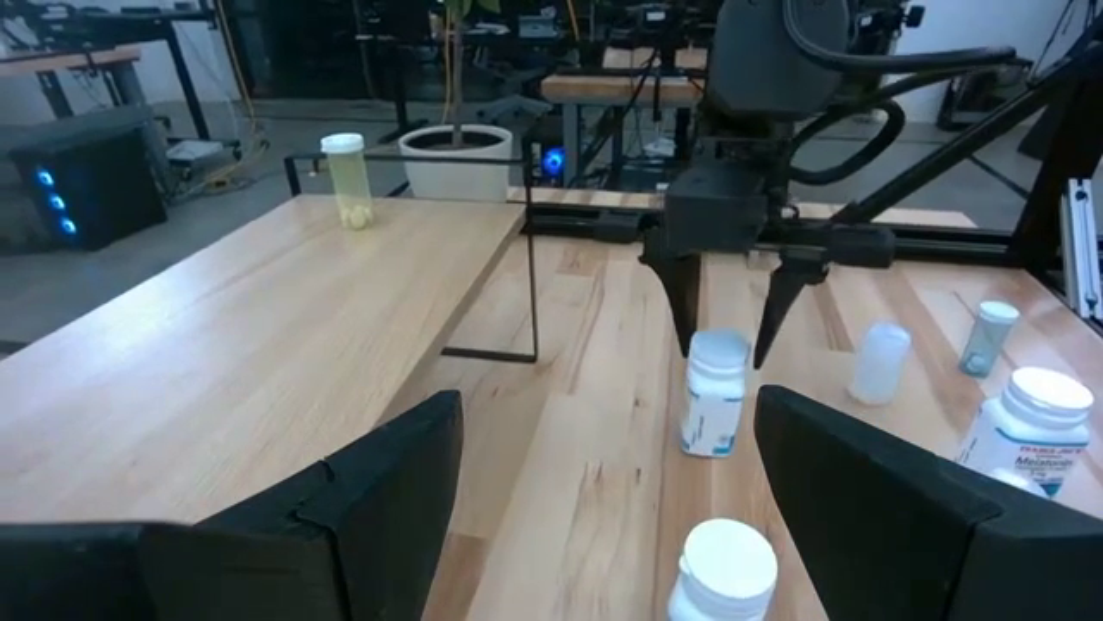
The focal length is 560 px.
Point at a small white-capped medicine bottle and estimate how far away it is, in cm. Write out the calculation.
Position in the image: (717, 345)
Endpoints: (707, 456), (721, 330)
Apparent size = √((721 - 707)² + (456 - 330)²) = 127 px
Actual size ≈ 9.3 cm
Depth = focal length · actual size / apparent size = 560 · 9.3 / 127 = 41.0 cm
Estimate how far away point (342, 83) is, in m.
4.615
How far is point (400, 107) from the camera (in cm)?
465.9
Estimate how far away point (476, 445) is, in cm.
41.7
